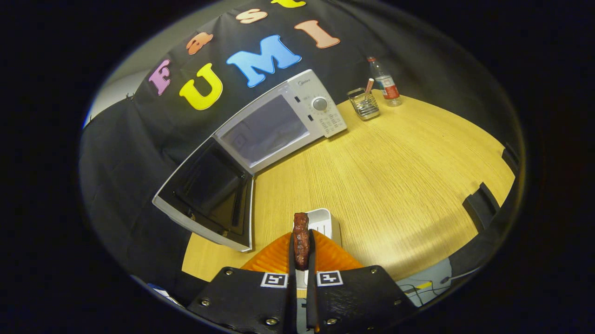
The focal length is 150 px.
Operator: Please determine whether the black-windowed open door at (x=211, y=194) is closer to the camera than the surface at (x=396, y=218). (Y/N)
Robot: N
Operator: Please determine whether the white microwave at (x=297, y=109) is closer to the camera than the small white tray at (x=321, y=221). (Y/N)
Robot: N
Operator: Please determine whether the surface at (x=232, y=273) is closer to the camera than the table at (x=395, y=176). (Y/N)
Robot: Y
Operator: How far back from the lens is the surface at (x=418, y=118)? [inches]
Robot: Close to 11.6in.
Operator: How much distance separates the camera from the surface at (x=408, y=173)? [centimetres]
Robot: Somewhere near 22.8cm.
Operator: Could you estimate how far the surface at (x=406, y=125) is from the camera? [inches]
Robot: Roughly 12.1in.
